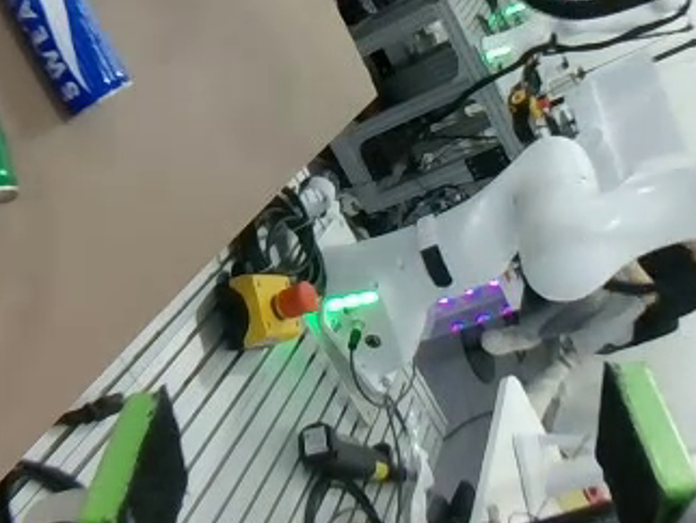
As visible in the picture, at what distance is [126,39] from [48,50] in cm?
13.5

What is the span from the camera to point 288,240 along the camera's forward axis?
104.6 centimetres

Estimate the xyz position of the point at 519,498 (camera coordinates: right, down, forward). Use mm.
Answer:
(274, 384, 1206)

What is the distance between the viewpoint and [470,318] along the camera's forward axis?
324.3 centimetres

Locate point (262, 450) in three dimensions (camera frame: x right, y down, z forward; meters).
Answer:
(-0.097, 0.217, 0.876)

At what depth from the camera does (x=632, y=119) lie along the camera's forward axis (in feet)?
8.825

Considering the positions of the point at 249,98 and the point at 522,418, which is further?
the point at 522,418

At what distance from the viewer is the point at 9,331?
461mm

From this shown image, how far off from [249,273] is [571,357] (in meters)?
3.499

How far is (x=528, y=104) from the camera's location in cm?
275.4

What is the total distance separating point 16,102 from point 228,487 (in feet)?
1.546

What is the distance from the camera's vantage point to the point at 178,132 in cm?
68.0

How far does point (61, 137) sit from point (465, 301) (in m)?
2.760

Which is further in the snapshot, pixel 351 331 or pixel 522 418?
pixel 522 418

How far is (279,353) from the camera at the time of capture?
96.2cm

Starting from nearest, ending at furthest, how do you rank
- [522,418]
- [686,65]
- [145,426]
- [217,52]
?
[145,426] < [217,52] < [522,418] < [686,65]

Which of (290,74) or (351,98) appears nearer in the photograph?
(290,74)

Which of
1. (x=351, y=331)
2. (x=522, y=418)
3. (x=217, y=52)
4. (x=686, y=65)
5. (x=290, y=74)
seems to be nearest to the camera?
(x=217, y=52)

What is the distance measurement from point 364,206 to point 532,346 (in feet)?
4.220

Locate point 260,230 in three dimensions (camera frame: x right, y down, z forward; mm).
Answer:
(-112, -39, 995)

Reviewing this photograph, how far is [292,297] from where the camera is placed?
0.880m

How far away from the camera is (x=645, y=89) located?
2659 millimetres

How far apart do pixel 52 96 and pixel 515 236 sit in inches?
23.94
